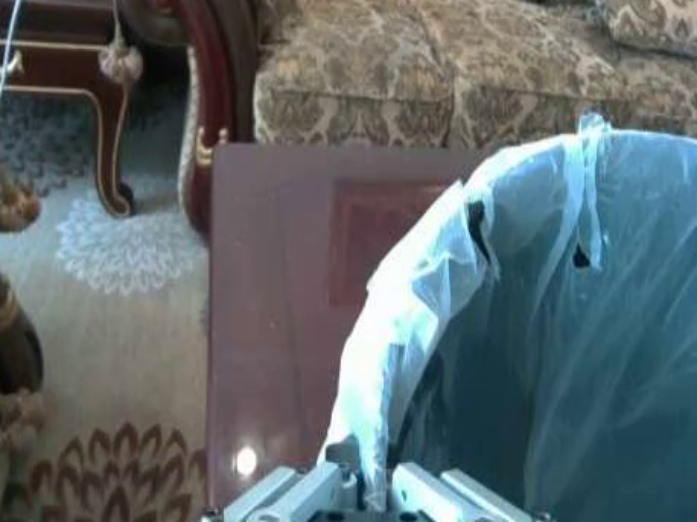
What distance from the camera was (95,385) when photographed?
3.669 feet

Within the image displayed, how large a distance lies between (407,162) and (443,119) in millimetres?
476

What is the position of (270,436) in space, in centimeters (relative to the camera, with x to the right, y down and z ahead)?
(-8.6, 14.2, 53.0)

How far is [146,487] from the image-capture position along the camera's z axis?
1001 mm

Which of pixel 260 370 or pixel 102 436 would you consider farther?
pixel 102 436

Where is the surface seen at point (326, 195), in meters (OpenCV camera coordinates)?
(-0.038, -0.082, 0.827)

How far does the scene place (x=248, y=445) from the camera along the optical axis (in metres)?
0.522

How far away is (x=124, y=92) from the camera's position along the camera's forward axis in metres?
1.247

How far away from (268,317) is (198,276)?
76.6cm

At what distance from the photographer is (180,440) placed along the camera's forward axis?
3.518 ft

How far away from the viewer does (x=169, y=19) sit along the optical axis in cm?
116.1

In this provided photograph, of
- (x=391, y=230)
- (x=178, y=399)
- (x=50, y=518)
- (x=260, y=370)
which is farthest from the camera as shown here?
(x=178, y=399)

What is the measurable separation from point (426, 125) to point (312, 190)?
0.611 m

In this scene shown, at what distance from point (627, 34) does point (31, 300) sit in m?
1.820

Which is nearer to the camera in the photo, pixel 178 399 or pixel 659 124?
pixel 178 399

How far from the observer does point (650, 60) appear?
5.166 ft

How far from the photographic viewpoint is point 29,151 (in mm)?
1564
